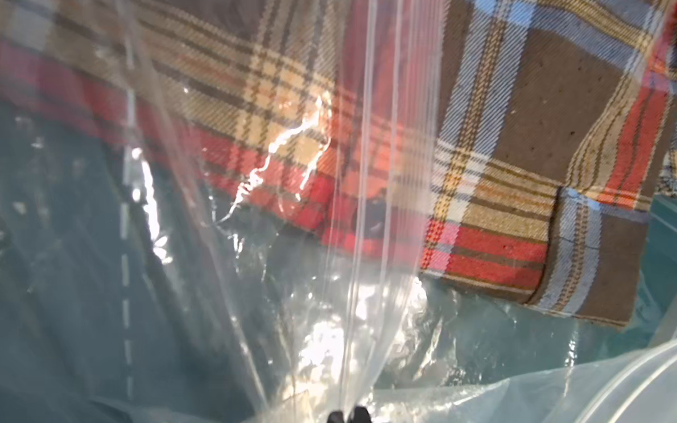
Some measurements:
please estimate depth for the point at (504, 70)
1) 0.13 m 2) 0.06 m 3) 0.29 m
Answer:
1) 0.13 m
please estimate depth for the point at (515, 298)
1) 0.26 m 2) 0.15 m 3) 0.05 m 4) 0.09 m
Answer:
2) 0.15 m
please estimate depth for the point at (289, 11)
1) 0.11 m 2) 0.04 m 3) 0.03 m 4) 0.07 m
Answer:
1) 0.11 m
